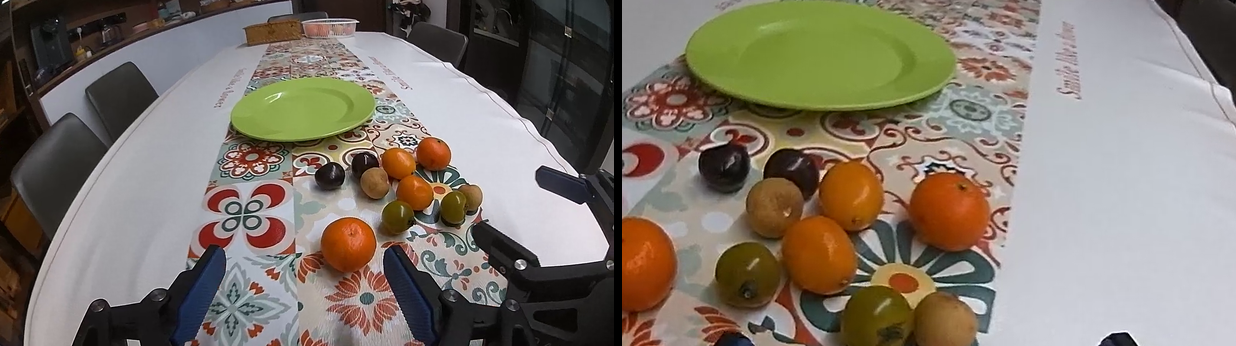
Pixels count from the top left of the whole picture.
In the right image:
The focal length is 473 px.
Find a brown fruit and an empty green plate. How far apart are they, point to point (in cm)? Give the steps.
Brown fruit: at (947, 324), depth ≈ 17.9 cm
Empty green plate: at (822, 55), depth ≈ 37.5 cm
Difference across the image ≈ 19.5 cm
Depth difference = 37.5 − 17.9 = 19.6 cm
Straight-line distance = √(difference across the image² + depth difference²) = √(19.5² + 19.6²) = 27.6 cm
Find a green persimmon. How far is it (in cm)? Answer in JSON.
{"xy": [877, 322], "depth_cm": 17.2}
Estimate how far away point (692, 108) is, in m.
0.295
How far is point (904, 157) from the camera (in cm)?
29.4
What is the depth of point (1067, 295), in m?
0.230
